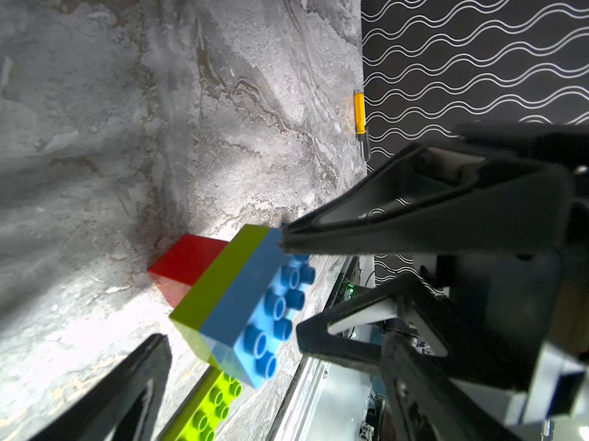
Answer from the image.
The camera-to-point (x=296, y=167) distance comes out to 29.4 cm.
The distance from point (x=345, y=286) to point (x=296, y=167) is 28.7 cm.
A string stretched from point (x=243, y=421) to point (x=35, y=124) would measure 26.3 cm.
